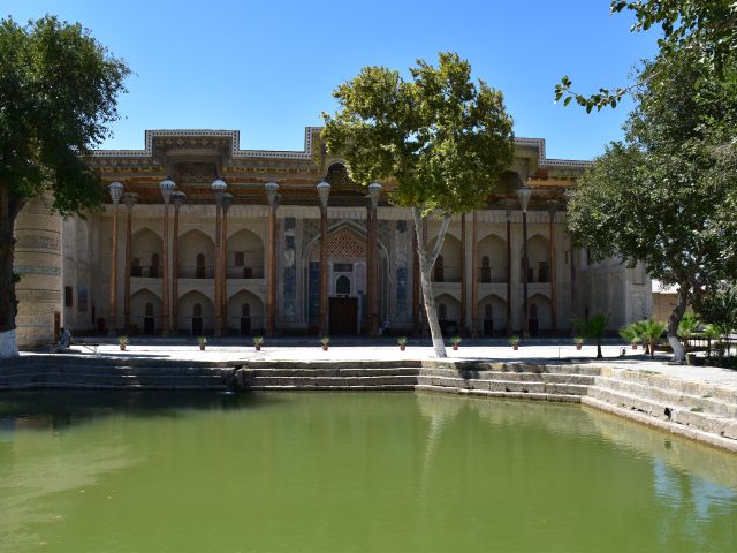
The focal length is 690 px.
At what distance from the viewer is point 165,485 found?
6042 mm

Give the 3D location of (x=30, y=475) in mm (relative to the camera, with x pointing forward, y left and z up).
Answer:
(6381, 3159, -1856)

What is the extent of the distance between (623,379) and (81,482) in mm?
8350

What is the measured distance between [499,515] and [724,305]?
12876mm

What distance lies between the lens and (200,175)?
27.3 meters

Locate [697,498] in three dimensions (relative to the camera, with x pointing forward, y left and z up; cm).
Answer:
(577, -275, -185)

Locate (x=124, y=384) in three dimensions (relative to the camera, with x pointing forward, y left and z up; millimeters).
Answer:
(13305, 4739, -2094)

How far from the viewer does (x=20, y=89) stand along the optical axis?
14368 millimetres

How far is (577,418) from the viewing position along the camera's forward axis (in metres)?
10.4

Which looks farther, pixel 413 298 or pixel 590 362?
pixel 413 298

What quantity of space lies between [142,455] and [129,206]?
66.0 feet

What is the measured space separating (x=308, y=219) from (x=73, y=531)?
2460cm

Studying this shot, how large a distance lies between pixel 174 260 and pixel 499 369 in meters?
15.9

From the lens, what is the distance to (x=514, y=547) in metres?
4.51

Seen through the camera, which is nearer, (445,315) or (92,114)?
(92,114)

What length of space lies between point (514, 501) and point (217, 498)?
2.45 meters

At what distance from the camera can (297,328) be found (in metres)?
28.3

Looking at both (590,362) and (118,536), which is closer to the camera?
(118,536)

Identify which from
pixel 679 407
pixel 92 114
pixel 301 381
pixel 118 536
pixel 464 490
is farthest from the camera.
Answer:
pixel 92 114

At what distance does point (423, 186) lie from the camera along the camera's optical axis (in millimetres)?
14554

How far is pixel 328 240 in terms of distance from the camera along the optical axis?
28935mm

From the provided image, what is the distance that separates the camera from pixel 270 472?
259 inches

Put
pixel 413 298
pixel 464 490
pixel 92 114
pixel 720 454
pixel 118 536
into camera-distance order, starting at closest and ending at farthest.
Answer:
1. pixel 118 536
2. pixel 464 490
3. pixel 720 454
4. pixel 92 114
5. pixel 413 298
